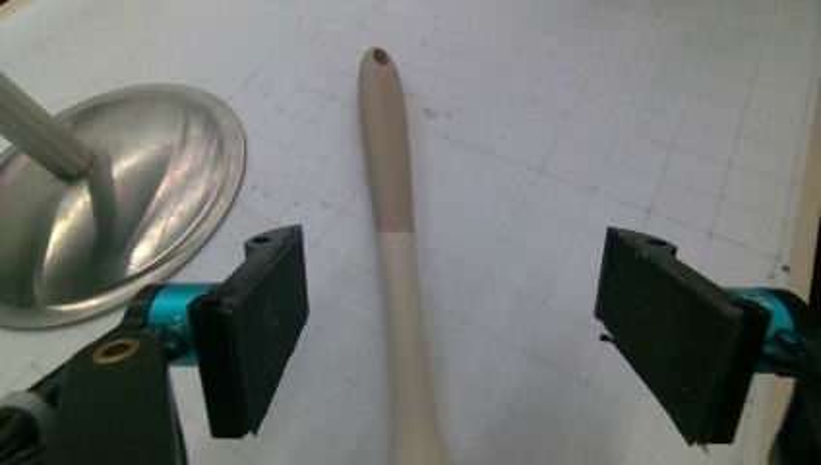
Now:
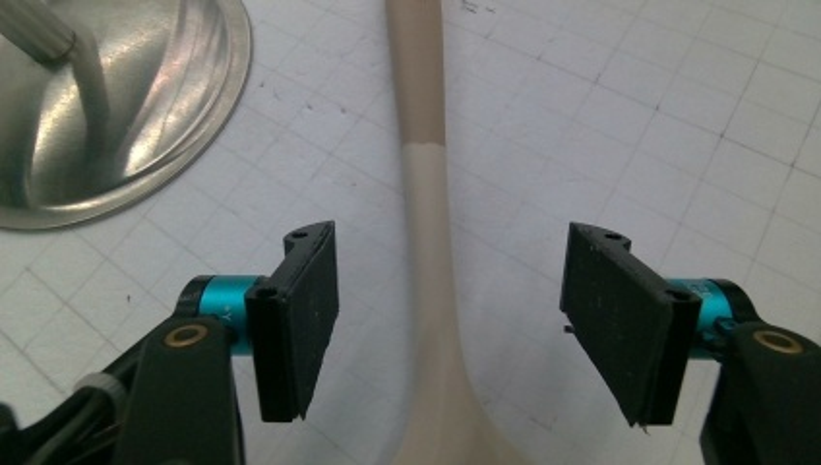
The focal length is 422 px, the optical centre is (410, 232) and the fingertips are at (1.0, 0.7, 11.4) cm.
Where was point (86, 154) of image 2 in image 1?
[94, 256]
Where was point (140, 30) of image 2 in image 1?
[149, 146]
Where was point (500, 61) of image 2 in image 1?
[459, 157]
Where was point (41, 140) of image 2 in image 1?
[53, 245]
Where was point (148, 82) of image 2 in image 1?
[153, 190]
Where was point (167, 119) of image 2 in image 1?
[169, 221]
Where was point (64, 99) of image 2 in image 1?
[78, 209]
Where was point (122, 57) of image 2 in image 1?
[133, 170]
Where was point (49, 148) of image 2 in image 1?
[60, 252]
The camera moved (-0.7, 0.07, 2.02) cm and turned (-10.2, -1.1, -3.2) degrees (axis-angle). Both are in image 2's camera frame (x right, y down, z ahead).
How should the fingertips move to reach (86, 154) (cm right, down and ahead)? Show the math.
Match in image 1: (94, 256)
Lens distortion: small
With the camera's turn undone = (94, 256) rotated by (10.2, 1.1, 3.2) degrees = (105, 163)
Shift in x = 105 - 86 = 19 px
Pixels from centre = 105 - 410 = -305 px
Depth = (focal length * move right - pixels from centre * move ahead) / shift = (422 * (-0.7) - (-305) * 2.02) / 19 = (-295.4 - (-616.1)) / 19 = 320.7 / 19 = 16.9 cm
Right of the camera ≈ -13.2 cm
Down from the camera ≈ -3.2 cm
From the fingertips = (right, down, depth) - fingertips = (-13.2, -3.2, 16.9) - (1.0, 0.7, 11.4) = (-14.2, -3.9, 5.5) cm
Between the fingers? no
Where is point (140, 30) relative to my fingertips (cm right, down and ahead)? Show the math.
Match in image 1: (149, 146)
Lens distortion: small, but the point shifts too little to triangulate reliably
Depth ≈ 18.4 cm
Right of the camera ≈ -11.9 cm
Down from the camera ≈ -8.9 cm
From the fingertips = (right, down, depth) - fingertips = (-11.9, -8.9, 18.4) - (1.0, 0.7, 11.4) = (-12.9, -9.6, 7.0) cm
Between the fingers? no
